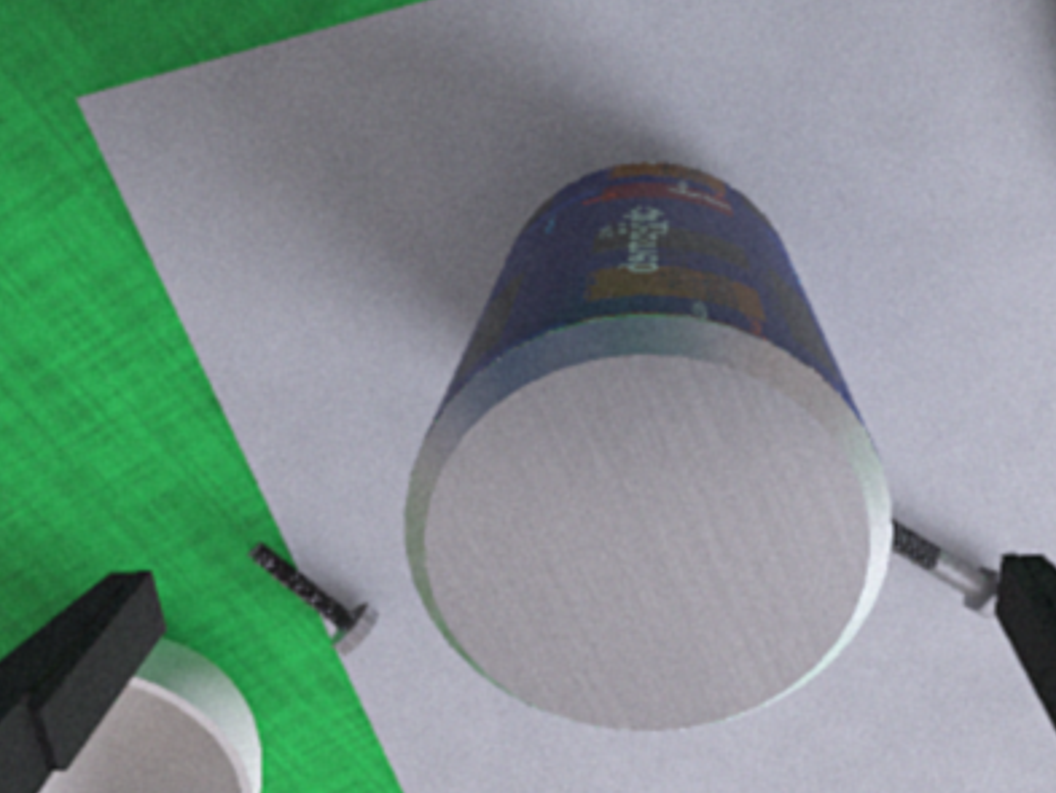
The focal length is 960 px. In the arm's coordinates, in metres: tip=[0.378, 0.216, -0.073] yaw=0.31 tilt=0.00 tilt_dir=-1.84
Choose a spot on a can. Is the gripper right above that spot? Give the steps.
Can: pixel (648, 466)
Where the gripper would land: (588, 497)
Offset right in the picture ≈ 0.009 m
Offset up in the picture ≈ 0.005 m
Picture right, in the arm's axes = (cos(yaw), sin(yaw)) = (cos(0.31), sin(0.31)) = (0.952, 0.305)
Picture up, in the arm's axes = (-sin(yaw), cos(yaw)) = (-0.305, 0.952)
Move = offset right * picture right + offset up * picture up = 0.009 * (0.952, 0.305) + 0.005 * (-0.305, 0.952) = (0.007, 0.008) m
New position = tip + move = (0.378, 0.216) + (0.007, 0.008) = (0.385, 0.224) m
Length of the move = sqrt(0.007^2 + 0.008^2) = 0.011 m
Lined up (within 0.02 m)? 0.011 < 0.02, so yes
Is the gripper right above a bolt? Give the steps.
Bolt: pixel (947, 568)
Where the gripper would land: (588, 497)
Offset right in the picture ≈ 0.089 m
Offset up in the picture ≈ -0.086 m
Picture right, in the arm's axes = (cos(yaw), sin(yaw)) = (cos(0.31), sin(0.31)) = (0.952, 0.305)
Picture up, in the arm's axes = (-sin(yaw), cos(yaw)) = (-0.305, 0.952)
Move = offset right * picture right + offset up * picture up = 0.089 * (0.952, 0.305) + (-0.086) * (-0.305, 0.952) = (0.111, -0.055) m
New position = tip + move = (0.378, 0.216) + (0.111, -0.055) = (0.489, 0.161) m
Length of the move = sqrt(0.111^2 + (-0.055)^2) = 0.124 m
Lined up (within 0.02 m)? 0.124 >= 0.02, so no
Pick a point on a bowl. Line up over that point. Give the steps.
Bowl: pixel (151, 786)
Where the gripper would land: (588, 497)
Offset right in the picture ≈ -0.146 m
Offset up in the picture ≈ -0.162 m
Picture right, in the arm's axes = (cos(yaw), sin(yaw)) = (cos(0.31), sin(0.31)) = (0.952, 0.305)
Picture up, in the arm's axes = (-sin(yaw), cos(yaw)) = (-0.305, 0.952)
Move = offset right * picture right + offset up * picture up = -0.146 * (0.952, 0.305) + (-0.162) * (-0.305, 0.952) = (-0.090, -0.199) m
New position = tip + move = (0.378, 0.216) + (-0.090, -0.199) = (0.288, 0.017) m
Length of the move = sqrt((-0.090)^2 + (-0.199)^2) = 0.218 m
Lined up before the move (within 0.02 m)? 0.218 >= 0.02, so no
